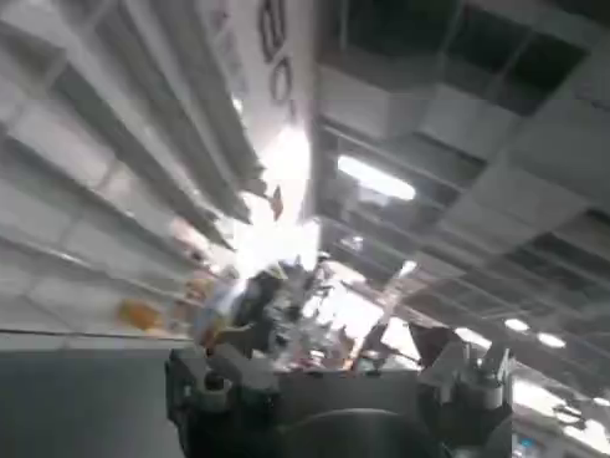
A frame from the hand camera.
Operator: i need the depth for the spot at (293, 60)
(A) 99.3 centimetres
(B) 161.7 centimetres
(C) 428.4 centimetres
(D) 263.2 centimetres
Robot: C
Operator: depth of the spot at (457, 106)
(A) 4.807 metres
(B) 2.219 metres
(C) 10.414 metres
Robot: A
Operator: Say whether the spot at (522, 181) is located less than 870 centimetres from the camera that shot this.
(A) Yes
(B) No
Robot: A
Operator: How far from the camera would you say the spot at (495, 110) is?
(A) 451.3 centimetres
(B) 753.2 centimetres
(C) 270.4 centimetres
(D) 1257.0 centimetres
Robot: A
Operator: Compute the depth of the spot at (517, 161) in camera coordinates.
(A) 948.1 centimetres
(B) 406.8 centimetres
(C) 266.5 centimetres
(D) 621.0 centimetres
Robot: B
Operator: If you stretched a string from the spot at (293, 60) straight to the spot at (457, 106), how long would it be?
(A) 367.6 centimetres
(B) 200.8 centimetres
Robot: B
